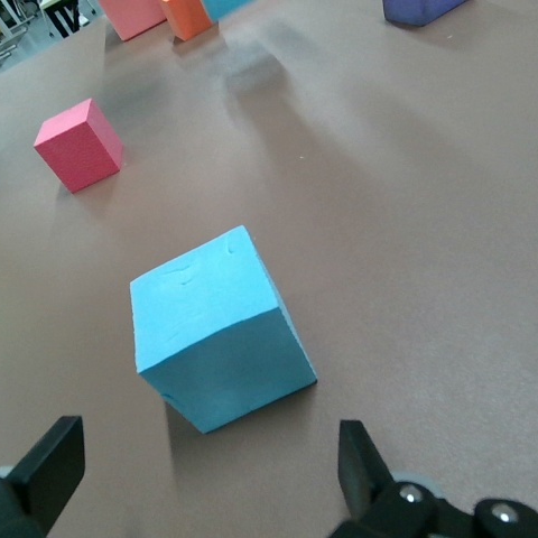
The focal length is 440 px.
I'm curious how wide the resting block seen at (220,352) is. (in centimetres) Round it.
6 centimetres
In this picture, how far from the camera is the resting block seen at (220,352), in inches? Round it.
7 inches
